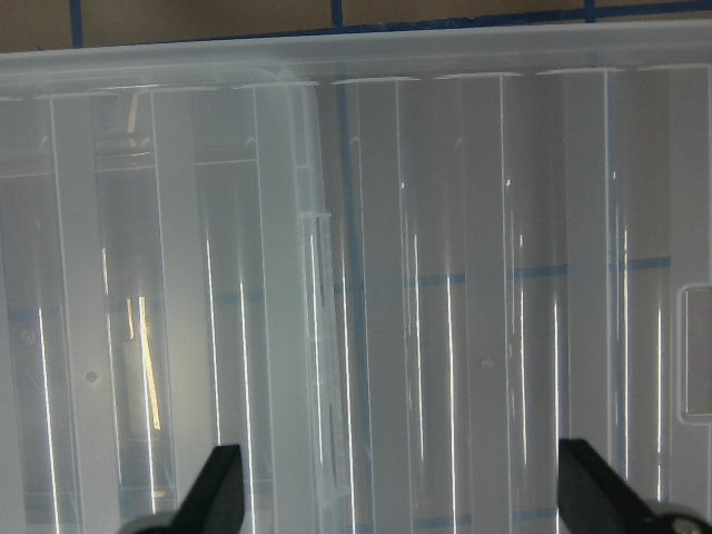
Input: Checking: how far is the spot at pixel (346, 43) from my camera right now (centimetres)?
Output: 30.7 centimetres.
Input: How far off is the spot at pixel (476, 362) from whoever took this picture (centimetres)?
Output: 50.1 centimetres.
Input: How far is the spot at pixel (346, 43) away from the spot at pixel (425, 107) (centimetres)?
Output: 19.0 centimetres.
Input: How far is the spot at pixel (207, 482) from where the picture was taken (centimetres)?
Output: 12.4 centimetres.
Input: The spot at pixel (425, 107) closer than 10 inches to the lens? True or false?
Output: False.
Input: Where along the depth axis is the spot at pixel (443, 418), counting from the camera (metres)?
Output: 0.504 metres.
